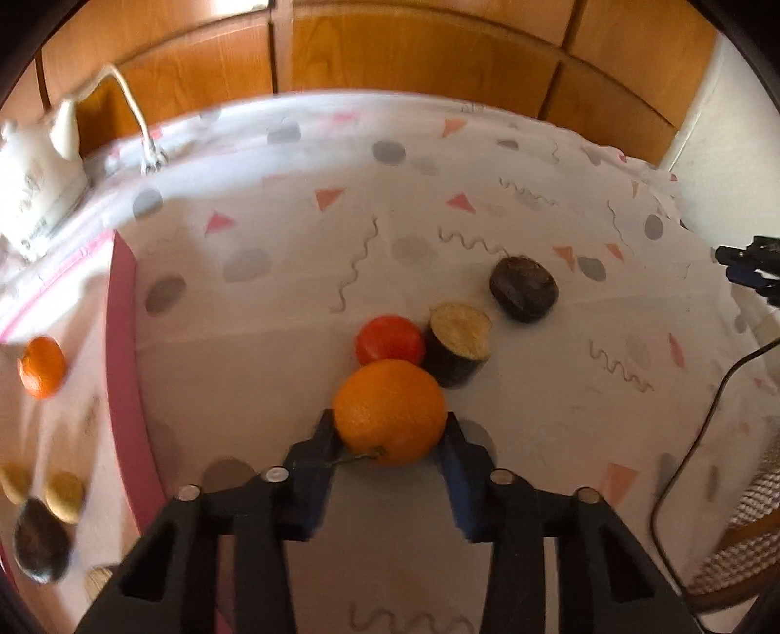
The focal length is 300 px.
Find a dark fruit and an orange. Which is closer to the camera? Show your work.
Dark fruit: at (524, 287), depth: about 15.4 cm
Orange: at (391, 408), depth: about 9.6 cm
Depths: 9.6 < 15.4
Closer: orange
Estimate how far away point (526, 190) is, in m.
0.25
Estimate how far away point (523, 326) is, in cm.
16.4
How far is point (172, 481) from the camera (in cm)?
9.8
